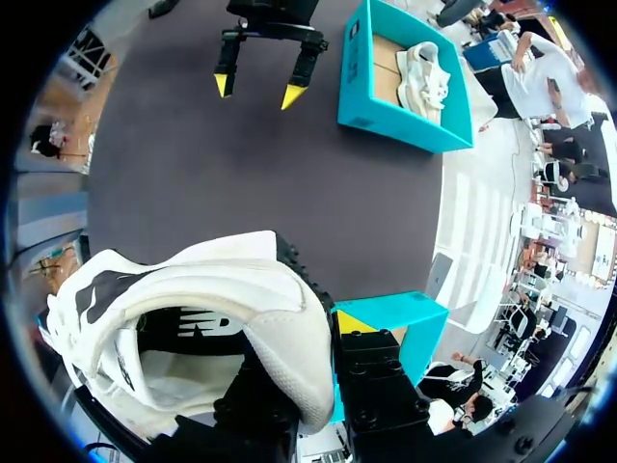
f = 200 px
<question>Guess how far point <442, 371> is from the lens. Roughly is fine. Spell it out.</question>
<answer>one hundred thirty-three centimetres</answer>
<question>Tell me the distance from the camera to point <310, 235>. Roughly is fine. Spell it out.</question>
<answer>forty-two centimetres</answer>
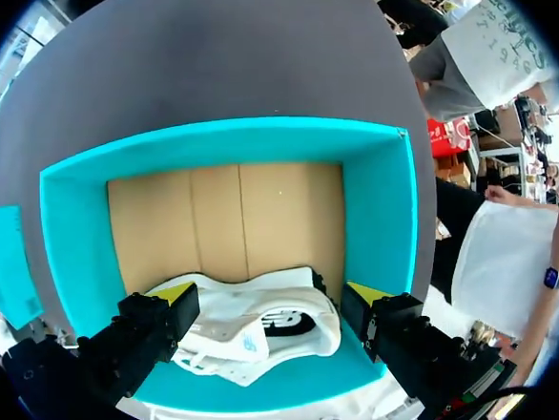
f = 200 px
<question>Guess how far point <238, 127> is from the lens. Roughly is fine. Spell it out.</question>
<answer>thirteen centimetres</answer>
<question>Tell me the distance from the camera to point <135, 219>. Roughly is fine. Spell it out.</question>
<answer>twenty-four centimetres</answer>
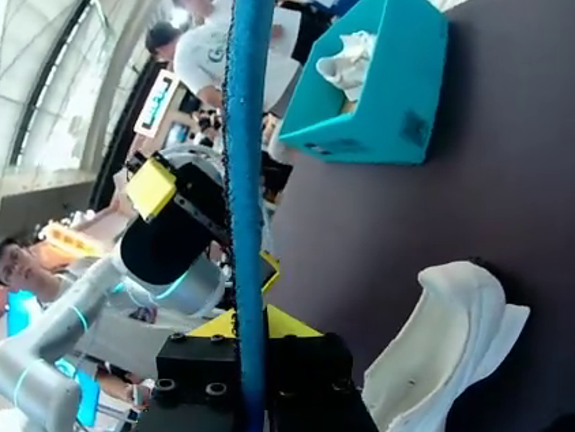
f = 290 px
<question>Guess how far point <384, 209> is from the lens. Roughly is fine. Spell it out.</question>
<answer>forty-five centimetres</answer>
<question>Tell me the distance from the camera to point <67, 37>. Roughly is fine. Spell it out.</question>
<answer>three hundred eighty-one centimetres</answer>
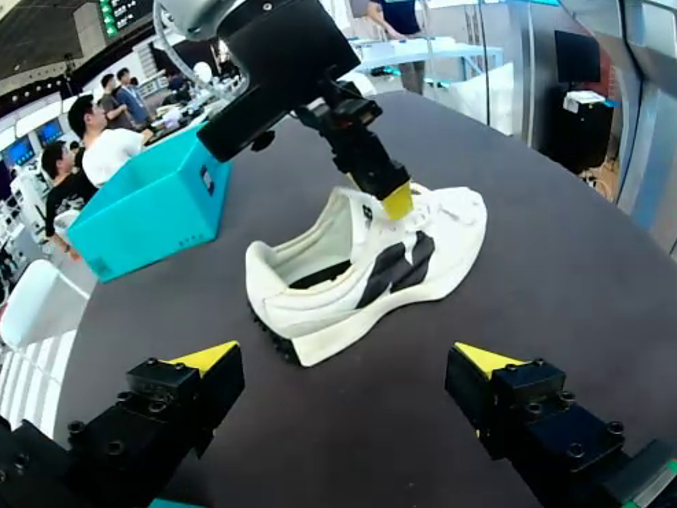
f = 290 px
<question>Guess how far point <493, 58> is from the lens. Roughly is fine. Spell it out.</question>
<answer>one hundred eighty-five centimetres</answer>
<question>Tell me the distance from the camera to point <331, 464>. Roughly is fine. Spell it out.</question>
<answer>twenty centimetres</answer>
